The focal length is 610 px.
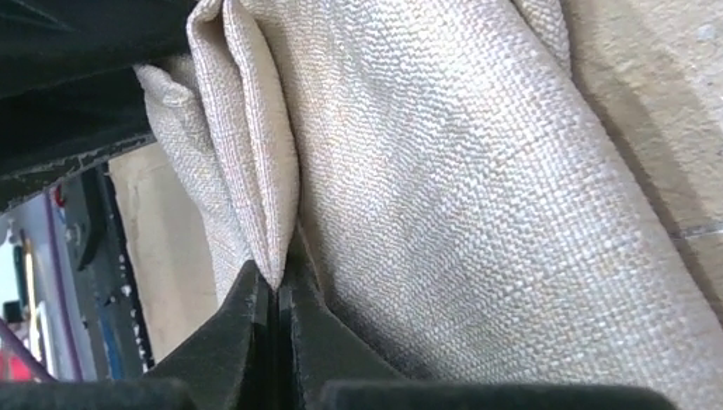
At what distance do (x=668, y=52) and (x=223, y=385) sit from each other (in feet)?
0.23

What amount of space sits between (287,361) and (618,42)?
62 millimetres

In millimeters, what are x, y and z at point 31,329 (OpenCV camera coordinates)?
(-350, 132, 604)

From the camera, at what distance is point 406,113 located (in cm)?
9.9

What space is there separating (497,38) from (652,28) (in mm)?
19

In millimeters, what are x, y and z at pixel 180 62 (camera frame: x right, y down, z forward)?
(-42, -33, 138)

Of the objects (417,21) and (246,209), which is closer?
(417,21)

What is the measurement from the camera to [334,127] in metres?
0.12

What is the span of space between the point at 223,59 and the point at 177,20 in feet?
0.07

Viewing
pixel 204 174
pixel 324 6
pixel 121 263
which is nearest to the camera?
pixel 324 6

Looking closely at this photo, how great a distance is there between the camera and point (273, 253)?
124 mm

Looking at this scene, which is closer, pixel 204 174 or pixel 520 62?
pixel 520 62

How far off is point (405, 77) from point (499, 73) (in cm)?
1.6

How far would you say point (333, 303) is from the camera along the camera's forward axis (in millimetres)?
129

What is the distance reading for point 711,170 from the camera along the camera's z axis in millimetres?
78

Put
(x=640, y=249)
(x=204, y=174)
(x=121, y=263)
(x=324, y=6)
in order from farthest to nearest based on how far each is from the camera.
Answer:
(x=121, y=263)
(x=204, y=174)
(x=324, y=6)
(x=640, y=249)

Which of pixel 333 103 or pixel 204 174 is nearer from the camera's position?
pixel 333 103

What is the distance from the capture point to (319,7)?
0.11 meters

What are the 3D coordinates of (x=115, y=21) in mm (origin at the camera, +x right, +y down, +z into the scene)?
(-56, -42, 133)

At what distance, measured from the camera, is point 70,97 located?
149 mm

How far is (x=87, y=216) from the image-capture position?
0.33m

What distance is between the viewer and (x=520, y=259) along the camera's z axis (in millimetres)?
87

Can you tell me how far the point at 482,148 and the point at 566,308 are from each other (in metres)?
0.02
